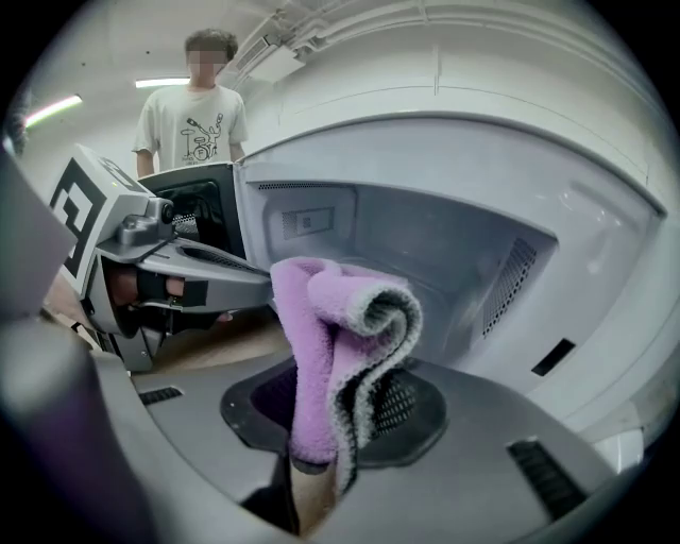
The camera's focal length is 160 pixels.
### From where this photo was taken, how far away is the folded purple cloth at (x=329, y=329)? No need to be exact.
About 8 centimeters from the camera.

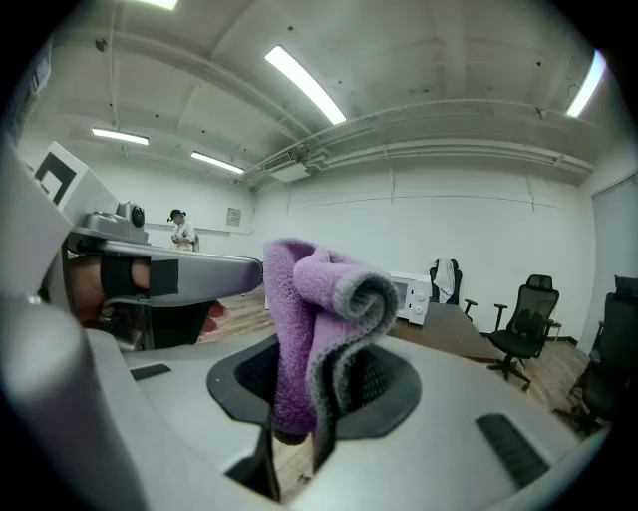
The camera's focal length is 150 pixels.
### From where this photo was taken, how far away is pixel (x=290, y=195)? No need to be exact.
About 395 centimeters from the camera.

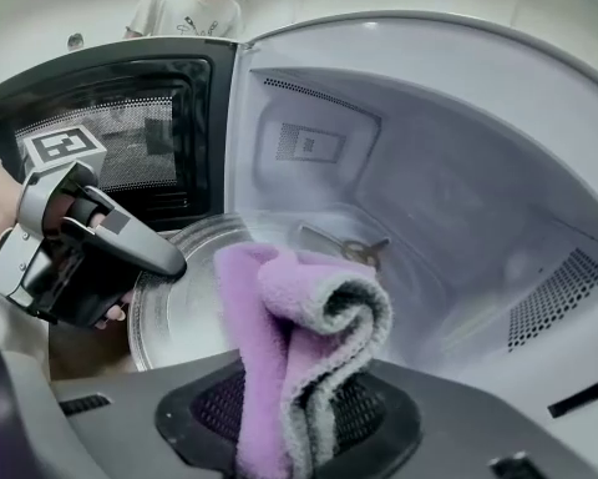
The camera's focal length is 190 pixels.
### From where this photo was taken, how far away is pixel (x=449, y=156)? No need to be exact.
About 23 centimeters from the camera.

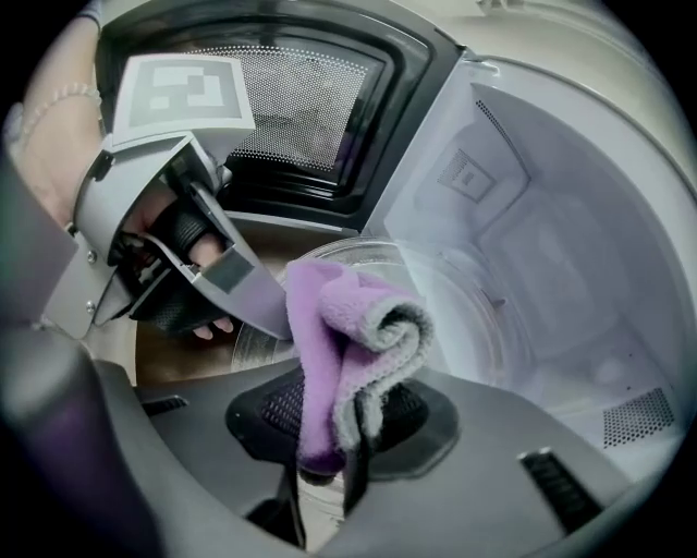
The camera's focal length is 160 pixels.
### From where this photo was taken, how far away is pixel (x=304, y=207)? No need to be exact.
About 19 centimeters from the camera.

